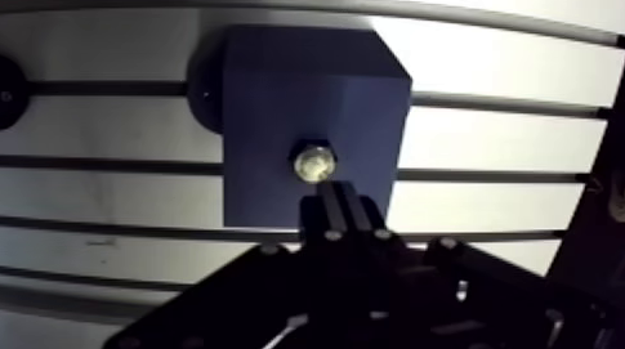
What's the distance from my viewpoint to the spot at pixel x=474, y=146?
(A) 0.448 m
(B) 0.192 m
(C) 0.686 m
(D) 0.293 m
(D)
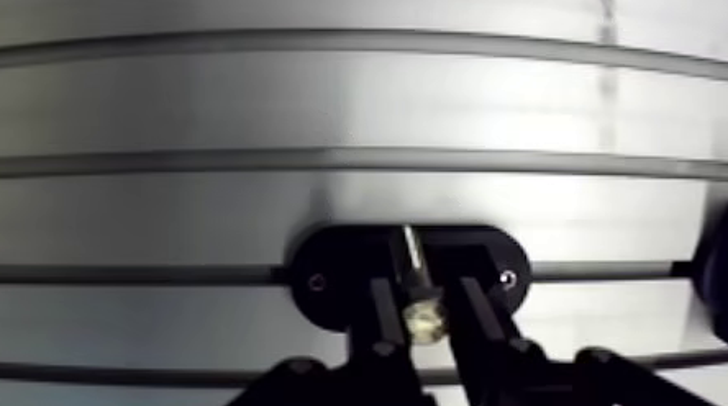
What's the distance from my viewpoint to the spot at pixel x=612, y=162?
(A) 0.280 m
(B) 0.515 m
(A)
